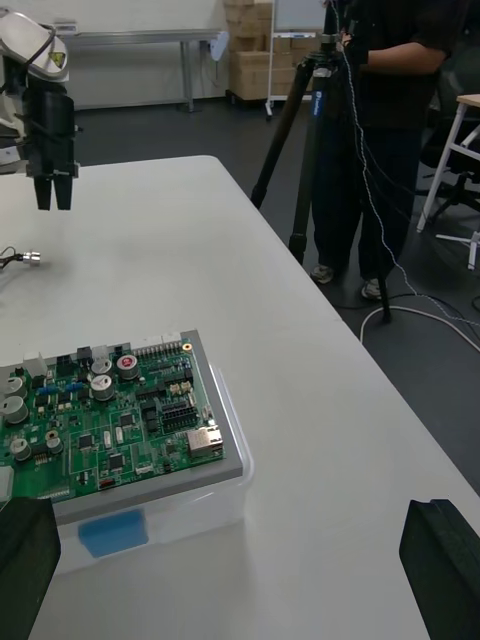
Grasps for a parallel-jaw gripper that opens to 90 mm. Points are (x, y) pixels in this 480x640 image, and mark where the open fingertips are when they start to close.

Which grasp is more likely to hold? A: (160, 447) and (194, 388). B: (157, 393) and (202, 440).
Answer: A

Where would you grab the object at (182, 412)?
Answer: [[179, 402], [184, 430]]

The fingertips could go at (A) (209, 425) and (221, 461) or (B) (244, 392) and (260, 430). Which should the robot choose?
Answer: A

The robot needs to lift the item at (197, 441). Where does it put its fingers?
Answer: [[199, 424], [210, 467]]

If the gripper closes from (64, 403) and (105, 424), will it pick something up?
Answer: No

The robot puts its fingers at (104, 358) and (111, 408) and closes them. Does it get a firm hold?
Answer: Yes

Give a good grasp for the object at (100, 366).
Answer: [[101, 420], [104, 352]]

